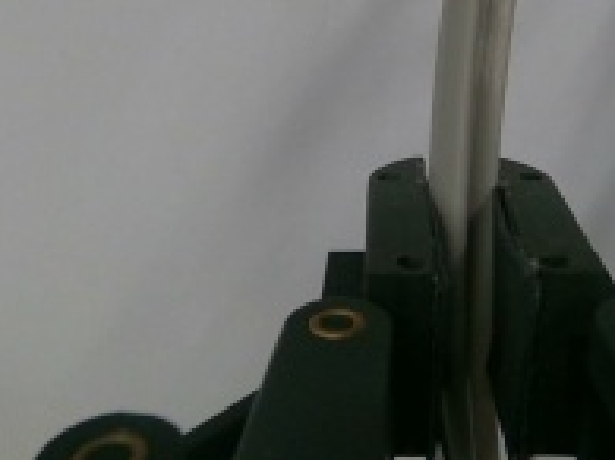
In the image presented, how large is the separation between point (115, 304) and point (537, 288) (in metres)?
0.151

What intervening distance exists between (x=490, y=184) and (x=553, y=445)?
0.035 meters

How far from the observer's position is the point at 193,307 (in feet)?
0.629

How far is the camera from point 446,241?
0.092 meters

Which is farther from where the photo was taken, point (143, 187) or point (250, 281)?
point (143, 187)

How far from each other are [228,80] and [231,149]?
0.076ft

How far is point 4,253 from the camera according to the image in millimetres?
223

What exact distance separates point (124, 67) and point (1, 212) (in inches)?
2.35

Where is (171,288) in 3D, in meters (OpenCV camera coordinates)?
(-0.037, 0.016, 0.196)

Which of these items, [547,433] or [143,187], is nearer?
[547,433]

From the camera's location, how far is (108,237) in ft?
0.685

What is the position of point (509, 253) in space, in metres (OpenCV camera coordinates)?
(0.025, 0.003, 0.083)

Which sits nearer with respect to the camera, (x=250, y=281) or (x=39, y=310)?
(x=250, y=281)

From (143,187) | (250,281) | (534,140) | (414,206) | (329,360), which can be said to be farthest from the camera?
(143,187)

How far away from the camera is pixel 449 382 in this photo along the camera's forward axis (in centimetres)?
9.1

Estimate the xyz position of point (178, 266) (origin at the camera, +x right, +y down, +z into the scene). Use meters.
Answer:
(-0.035, 0.010, 0.197)

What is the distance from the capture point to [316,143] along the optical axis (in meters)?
0.190

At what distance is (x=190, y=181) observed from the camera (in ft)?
0.667

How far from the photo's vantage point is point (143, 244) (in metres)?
0.204

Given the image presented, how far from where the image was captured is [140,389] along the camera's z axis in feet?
0.627

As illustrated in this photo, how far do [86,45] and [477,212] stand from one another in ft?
0.592

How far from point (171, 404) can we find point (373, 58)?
0.354 ft

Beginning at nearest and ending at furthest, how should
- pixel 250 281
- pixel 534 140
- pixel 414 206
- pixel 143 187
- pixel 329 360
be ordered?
pixel 329 360 < pixel 414 206 < pixel 534 140 < pixel 250 281 < pixel 143 187
